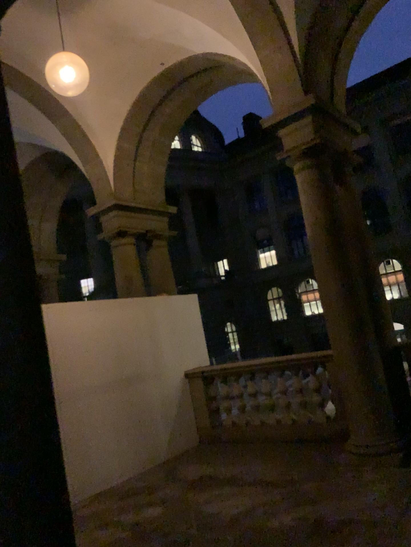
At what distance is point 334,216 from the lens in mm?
4590

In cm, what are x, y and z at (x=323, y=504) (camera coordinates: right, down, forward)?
(90, 179, 346)

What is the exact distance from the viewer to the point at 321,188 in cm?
461

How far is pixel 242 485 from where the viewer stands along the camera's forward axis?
4.20 meters

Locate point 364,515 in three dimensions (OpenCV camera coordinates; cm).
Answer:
(111, 173, 319)

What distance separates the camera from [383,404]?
4234 mm

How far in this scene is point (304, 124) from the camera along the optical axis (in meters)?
4.62

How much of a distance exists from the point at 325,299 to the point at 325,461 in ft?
5.04

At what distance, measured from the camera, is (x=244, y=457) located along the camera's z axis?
4988 millimetres

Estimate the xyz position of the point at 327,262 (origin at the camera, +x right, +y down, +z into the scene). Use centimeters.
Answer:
(121, -5, 449)

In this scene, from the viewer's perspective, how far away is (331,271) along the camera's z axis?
14.7 ft

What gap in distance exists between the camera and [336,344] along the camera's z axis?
174 inches

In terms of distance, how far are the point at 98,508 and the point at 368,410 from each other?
2.67 m

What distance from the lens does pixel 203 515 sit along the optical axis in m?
3.70
